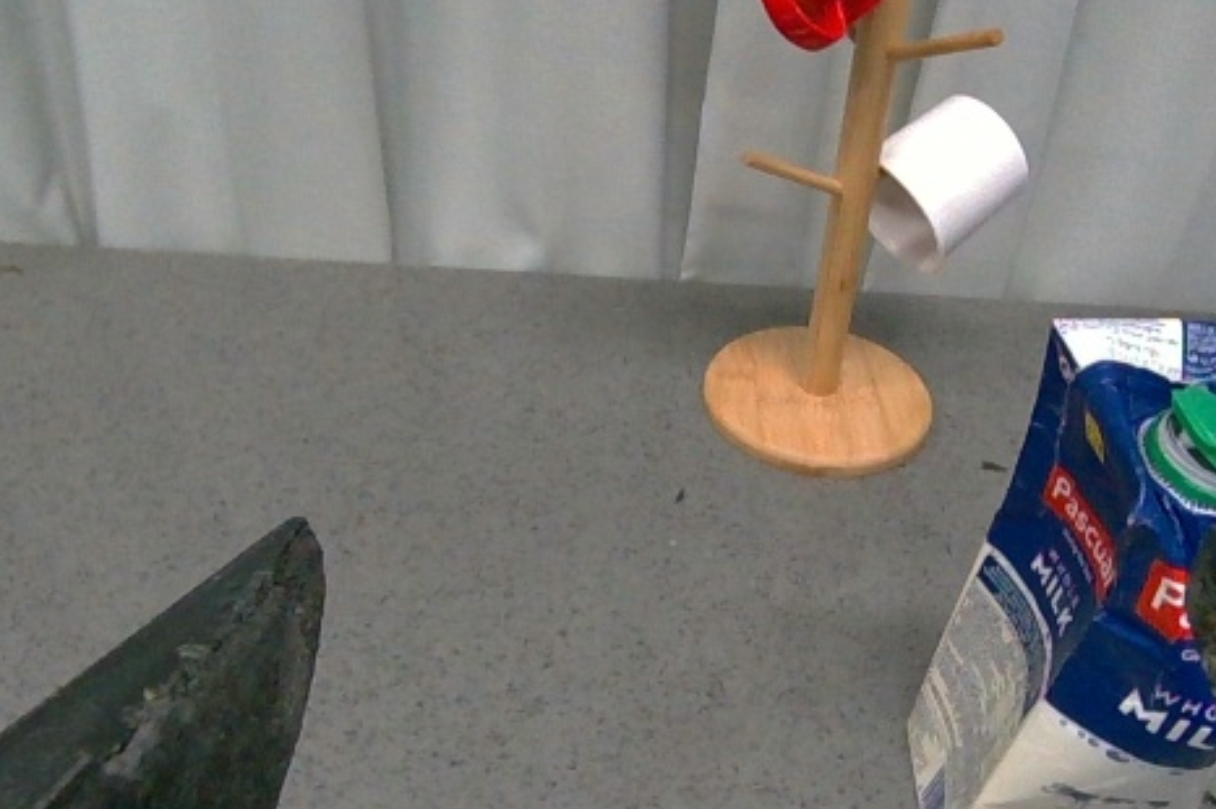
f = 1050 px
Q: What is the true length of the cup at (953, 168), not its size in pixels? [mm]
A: 92mm.
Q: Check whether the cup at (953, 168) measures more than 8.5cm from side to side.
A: No.
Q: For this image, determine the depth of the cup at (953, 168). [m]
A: 0.513m.
